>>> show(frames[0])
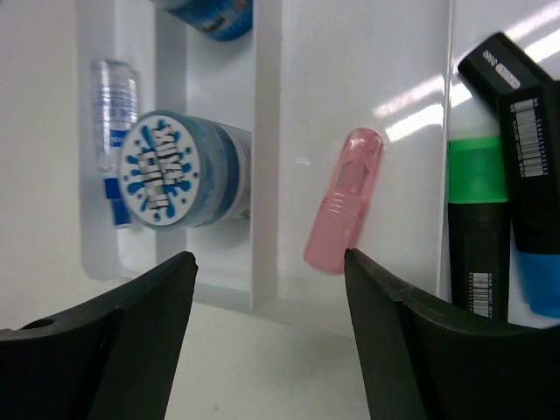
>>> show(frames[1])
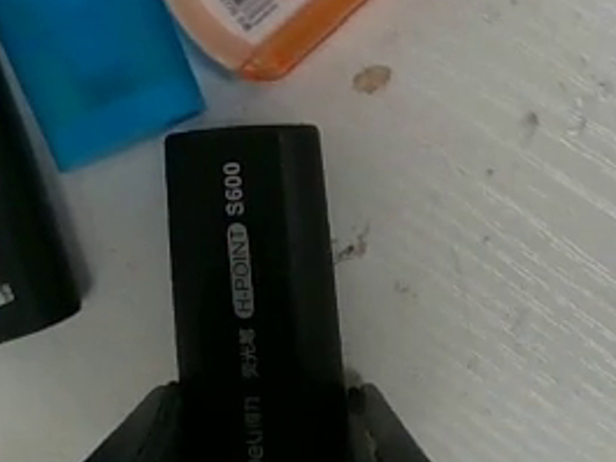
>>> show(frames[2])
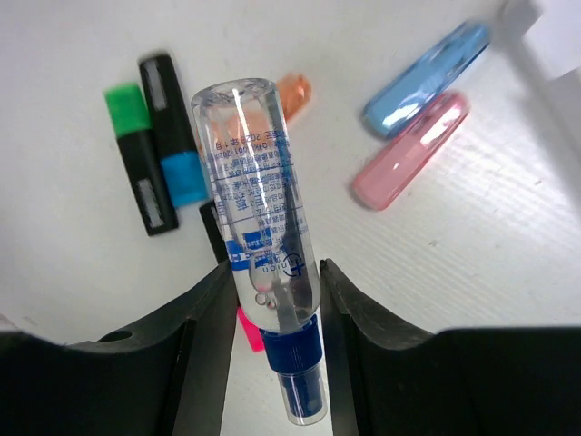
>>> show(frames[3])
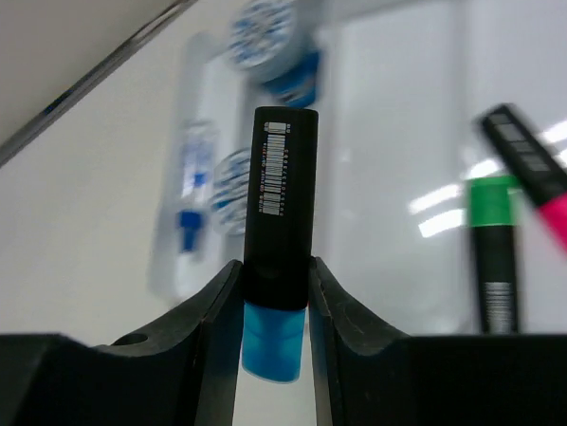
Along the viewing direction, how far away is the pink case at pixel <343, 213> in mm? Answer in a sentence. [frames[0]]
From where the picture was taken, the pink case at pixel <343, 213> is about 198 mm away.

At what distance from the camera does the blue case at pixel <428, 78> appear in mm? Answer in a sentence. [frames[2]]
The picture puts the blue case at pixel <428, 78> at a depth of 209 mm.

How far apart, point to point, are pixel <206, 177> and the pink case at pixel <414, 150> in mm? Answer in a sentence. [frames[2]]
The vector from pixel <206, 177> to the pink case at pixel <414, 150> has a length of 135 mm.

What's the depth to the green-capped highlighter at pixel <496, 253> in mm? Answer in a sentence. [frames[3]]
The green-capped highlighter at pixel <496, 253> sits 222 mm from the camera.

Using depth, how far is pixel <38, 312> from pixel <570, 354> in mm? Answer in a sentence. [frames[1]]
A string stretched from pixel <38, 312> to pixel <570, 354> would measure 85 mm.

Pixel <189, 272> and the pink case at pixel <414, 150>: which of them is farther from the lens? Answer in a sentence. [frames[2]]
As for pixel <189, 272> and the pink case at pixel <414, 150>, the farther away is pixel <189, 272>.

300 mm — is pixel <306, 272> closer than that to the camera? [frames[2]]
yes

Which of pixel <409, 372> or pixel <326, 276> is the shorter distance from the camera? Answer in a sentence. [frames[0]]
Between pixel <409, 372> and pixel <326, 276>, the one more in the foreground is pixel <409, 372>.

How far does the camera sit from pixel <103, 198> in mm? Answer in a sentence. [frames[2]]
The camera's distance to pixel <103, 198> comes out to 263 mm.

